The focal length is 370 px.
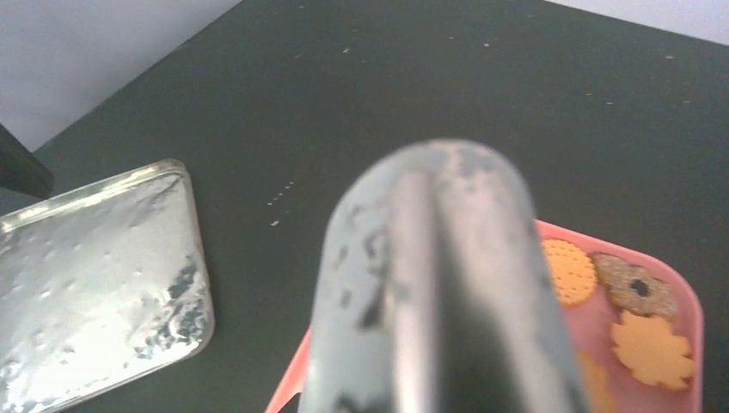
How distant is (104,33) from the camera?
0.45 meters

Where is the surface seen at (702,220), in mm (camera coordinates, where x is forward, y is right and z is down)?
(270, 251, 9)

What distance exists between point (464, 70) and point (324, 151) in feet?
0.56

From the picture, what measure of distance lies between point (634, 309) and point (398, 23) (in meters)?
0.37

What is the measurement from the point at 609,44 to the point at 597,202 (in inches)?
8.06

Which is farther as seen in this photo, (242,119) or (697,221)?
(242,119)

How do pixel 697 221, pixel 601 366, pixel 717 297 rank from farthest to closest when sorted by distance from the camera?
1. pixel 697 221
2. pixel 717 297
3. pixel 601 366

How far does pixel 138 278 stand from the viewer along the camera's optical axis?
29.1 cm

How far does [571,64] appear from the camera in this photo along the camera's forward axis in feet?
1.21

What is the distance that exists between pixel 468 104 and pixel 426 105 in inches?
1.53

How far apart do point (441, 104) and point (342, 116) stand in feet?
0.32

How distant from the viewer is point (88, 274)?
0.30 metres

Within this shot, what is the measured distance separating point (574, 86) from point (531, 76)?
0.04 metres

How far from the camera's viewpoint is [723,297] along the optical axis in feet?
0.79

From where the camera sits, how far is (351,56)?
1.356 ft

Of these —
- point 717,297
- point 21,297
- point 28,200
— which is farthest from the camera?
point 28,200

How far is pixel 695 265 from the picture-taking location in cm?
25.3

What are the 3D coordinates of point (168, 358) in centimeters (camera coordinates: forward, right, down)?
(25.5, -13.3, 10.4)

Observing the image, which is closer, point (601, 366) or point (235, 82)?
point (601, 366)

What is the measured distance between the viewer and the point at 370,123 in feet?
1.17

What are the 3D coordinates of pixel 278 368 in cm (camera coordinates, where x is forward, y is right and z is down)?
(24.6, -5.4, 10.7)

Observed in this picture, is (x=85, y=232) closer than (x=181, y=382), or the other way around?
(x=181, y=382)

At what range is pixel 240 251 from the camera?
0.972 feet
